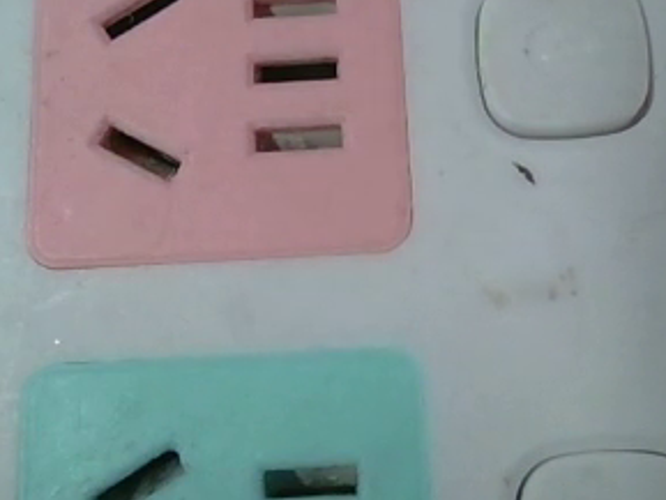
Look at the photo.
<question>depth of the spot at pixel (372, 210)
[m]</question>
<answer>About 0.078 metres</answer>
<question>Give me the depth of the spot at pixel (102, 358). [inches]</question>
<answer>About 3.1 inches</answer>
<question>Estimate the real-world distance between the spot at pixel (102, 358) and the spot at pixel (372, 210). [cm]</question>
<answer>About 2.6 centimetres</answer>
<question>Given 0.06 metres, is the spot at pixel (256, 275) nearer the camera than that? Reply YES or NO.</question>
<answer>NO</answer>
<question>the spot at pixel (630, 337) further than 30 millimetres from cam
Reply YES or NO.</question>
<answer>YES</answer>
